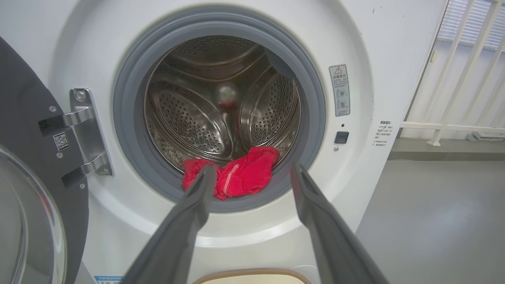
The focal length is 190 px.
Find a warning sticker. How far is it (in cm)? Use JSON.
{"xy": [339, 90], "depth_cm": 29.7}
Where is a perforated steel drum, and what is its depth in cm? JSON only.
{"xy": [189, 118], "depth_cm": 65.9}
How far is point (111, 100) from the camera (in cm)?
26.7
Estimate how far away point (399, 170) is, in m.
1.203
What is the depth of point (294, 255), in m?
0.439
